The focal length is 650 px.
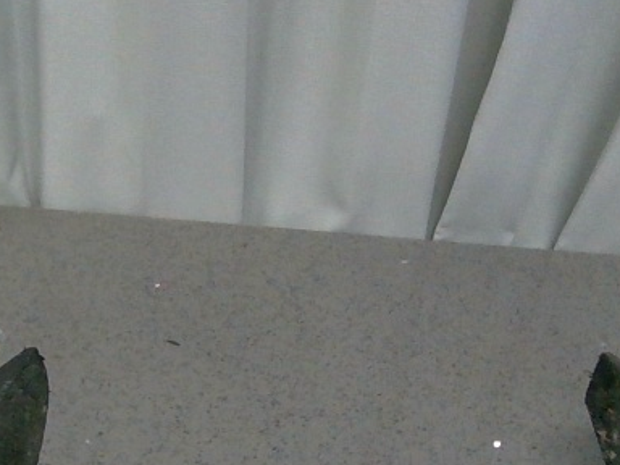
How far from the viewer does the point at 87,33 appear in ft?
1.828

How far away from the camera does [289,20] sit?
0.559m

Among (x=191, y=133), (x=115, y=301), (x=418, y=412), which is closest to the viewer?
(x=418, y=412)

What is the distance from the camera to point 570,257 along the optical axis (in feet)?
2.215

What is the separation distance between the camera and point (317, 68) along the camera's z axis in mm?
580

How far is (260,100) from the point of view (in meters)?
0.598

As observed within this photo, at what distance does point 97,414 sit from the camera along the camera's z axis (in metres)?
0.429

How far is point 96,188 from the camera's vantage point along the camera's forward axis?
64.1 centimetres

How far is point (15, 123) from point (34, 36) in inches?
3.85

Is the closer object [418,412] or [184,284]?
[418,412]

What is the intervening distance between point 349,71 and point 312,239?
16.8 centimetres

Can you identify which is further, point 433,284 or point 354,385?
point 433,284

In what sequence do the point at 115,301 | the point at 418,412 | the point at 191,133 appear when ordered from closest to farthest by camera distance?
the point at 418,412 → the point at 115,301 → the point at 191,133

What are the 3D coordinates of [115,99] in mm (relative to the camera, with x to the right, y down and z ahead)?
(-181, -124, 591)

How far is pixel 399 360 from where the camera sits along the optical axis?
0.512m

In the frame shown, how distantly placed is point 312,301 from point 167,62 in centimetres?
24.7

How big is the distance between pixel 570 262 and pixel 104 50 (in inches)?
19.43

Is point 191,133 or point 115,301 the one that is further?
point 191,133

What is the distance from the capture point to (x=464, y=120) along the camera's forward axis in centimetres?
61.4

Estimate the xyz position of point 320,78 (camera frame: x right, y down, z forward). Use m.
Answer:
(0.009, -0.138, 0.585)

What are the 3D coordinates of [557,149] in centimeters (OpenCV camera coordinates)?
(23.4, -7.8, 63.6)

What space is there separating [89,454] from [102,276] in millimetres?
197

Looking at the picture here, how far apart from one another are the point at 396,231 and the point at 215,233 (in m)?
0.183
